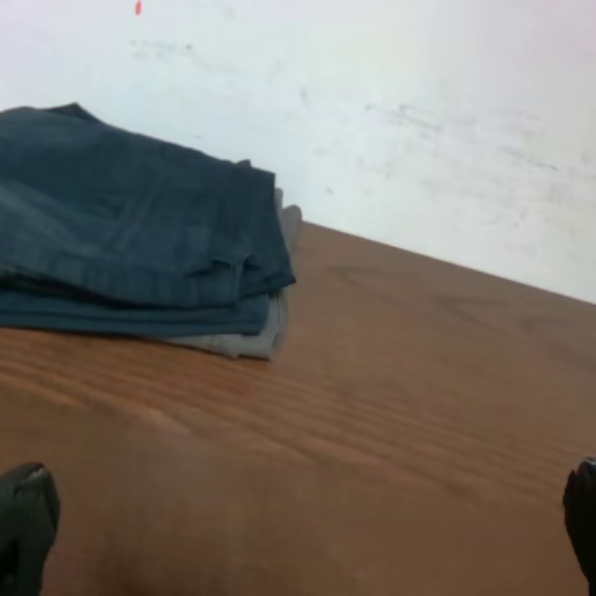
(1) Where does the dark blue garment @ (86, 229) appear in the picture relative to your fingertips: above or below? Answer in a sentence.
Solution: In the picture, the dark blue garment @ (86, 229) is above the fingertips.
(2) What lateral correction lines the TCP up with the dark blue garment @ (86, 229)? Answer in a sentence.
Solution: Lining my fingers up with the dark blue garment @ (86, 229) takes a sideways move of 16.1 cm to the left.
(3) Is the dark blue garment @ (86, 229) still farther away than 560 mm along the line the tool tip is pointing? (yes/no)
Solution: No
